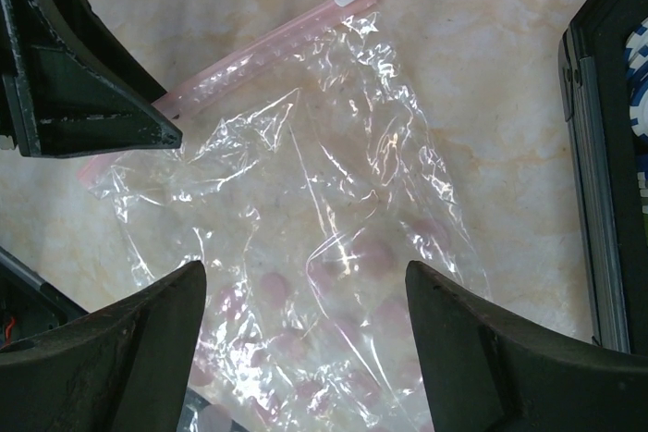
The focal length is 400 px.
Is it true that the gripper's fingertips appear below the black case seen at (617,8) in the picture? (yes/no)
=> Yes.
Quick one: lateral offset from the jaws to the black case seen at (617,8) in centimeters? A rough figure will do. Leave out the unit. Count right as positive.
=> +12
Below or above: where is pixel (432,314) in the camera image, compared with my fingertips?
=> Below.
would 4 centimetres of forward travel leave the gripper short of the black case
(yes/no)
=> Yes.
